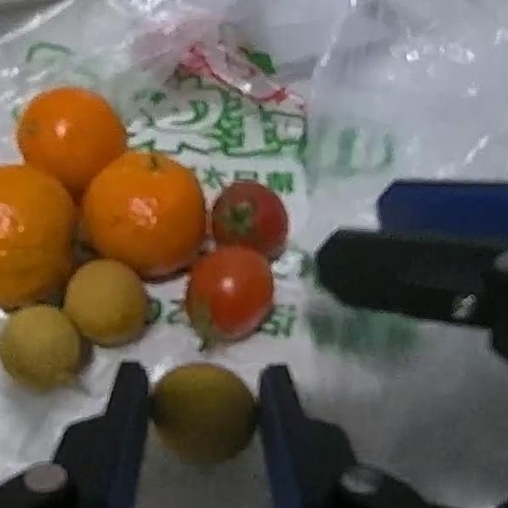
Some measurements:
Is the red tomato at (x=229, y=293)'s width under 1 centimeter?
No
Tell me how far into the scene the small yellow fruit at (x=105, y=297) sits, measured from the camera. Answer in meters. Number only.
0.15
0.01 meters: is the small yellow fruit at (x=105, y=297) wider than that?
Yes
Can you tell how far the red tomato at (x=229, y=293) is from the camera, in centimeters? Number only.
15
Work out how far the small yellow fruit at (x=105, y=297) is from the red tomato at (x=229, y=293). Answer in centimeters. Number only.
4
